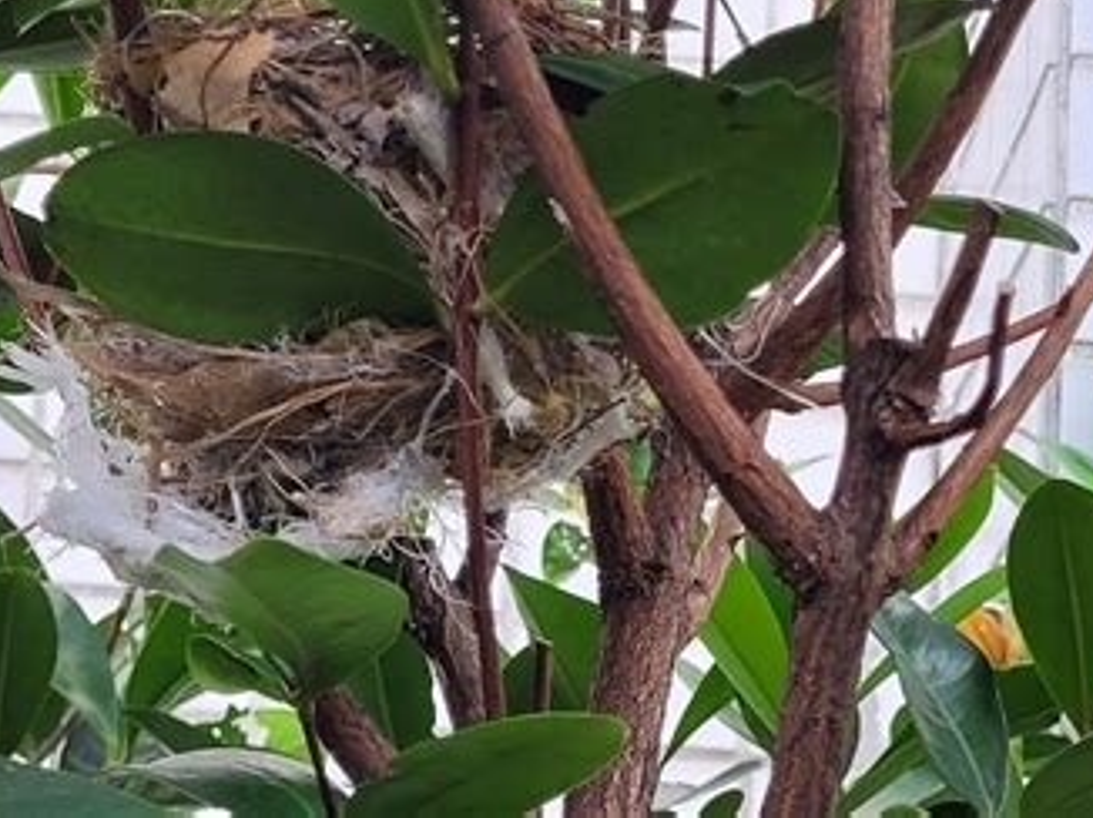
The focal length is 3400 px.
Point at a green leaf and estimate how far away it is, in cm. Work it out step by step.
Position in the image: (229, 239)
Edge pixels: (48, 209), (420, 273)
Size in the image = √((420 − 48)² + (273 − 209)²) = 377 px
Real size ≈ 6.9 cm
Depth = focal length × real size / size in the image = 3400 × 6.9 / 377 = 62.2 cm
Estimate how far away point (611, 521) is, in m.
0.710
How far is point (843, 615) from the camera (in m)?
0.580
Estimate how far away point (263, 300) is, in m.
0.641
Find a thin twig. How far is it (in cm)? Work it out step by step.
Position in the image: (467, 353)
Edge pixels: (467, 25), (487, 715)
Size in the image = √((487 − 467)² + (715 − 25)²) = 690 px
Real size ≈ 13.1 cm
Depth = focal length × real size / size in the image = 3400 × 13.1 / 690 = 64.6 cm
